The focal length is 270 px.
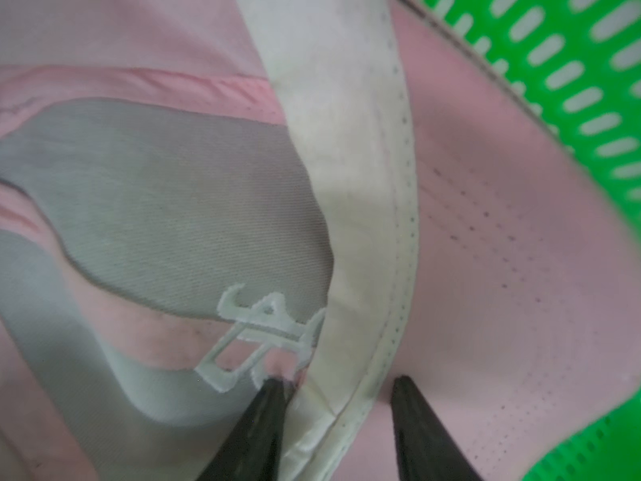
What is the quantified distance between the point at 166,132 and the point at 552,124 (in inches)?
4.23

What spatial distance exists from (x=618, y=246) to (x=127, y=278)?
5.79 inches

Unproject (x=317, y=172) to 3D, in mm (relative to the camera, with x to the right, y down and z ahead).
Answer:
(-1, -19, 83)

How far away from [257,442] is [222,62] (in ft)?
0.308

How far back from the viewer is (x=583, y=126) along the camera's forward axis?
0.066 meters

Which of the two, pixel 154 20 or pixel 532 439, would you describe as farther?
pixel 532 439

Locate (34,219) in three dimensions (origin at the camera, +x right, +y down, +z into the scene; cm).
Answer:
(-7.7, -0.5, 7.9)

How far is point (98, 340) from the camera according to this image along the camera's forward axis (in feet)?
0.297

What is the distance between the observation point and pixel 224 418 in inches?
3.72

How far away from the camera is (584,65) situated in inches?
2.32

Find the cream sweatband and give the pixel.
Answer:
(355, 208)

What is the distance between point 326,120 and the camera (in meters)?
0.077

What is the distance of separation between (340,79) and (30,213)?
3.57 inches

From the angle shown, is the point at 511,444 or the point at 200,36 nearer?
the point at 200,36

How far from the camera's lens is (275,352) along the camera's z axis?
85 mm

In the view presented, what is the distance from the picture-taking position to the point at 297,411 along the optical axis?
0.277 feet

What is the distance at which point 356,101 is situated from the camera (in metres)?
0.073
